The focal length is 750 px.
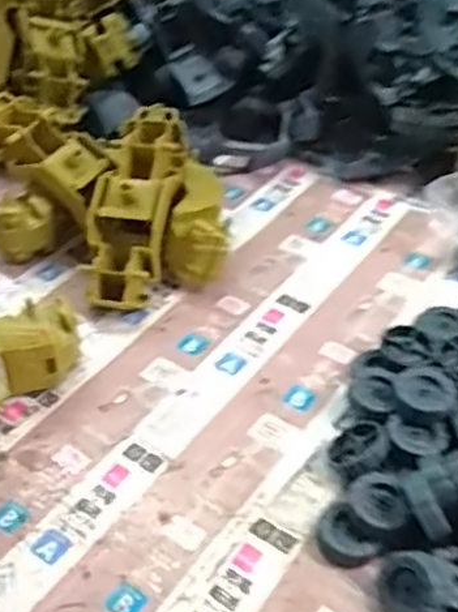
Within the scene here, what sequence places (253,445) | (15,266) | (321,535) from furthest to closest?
1. (15,266)
2. (253,445)
3. (321,535)

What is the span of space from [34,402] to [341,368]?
225 millimetres

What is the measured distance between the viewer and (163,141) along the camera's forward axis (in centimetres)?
62.3

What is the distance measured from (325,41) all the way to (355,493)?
44.6 centimetres

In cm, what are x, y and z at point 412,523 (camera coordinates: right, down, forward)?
(10.6, 12.6, 43.1)

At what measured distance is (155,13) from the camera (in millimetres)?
787

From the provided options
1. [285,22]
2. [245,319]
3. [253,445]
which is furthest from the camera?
[285,22]

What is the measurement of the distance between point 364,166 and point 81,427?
15.68 inches

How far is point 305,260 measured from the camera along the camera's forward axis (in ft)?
2.148

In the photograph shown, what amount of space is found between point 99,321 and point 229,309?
104mm

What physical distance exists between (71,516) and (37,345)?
119mm

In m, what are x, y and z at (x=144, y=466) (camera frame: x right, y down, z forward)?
(-0.056, 0.106, 0.485)

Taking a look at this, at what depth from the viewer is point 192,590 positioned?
0.419 metres

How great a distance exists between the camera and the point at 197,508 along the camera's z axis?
1.515 feet

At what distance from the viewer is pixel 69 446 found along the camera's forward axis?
49.8cm

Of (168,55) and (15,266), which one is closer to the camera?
(15,266)

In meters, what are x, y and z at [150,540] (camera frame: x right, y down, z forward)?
(-0.048, 0.143, 0.444)

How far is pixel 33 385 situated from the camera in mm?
523

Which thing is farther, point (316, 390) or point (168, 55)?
point (168, 55)

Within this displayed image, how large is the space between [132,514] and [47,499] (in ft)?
0.186

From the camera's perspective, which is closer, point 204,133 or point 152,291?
point 152,291

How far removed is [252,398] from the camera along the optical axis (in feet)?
1.743

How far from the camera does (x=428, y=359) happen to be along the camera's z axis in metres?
0.529
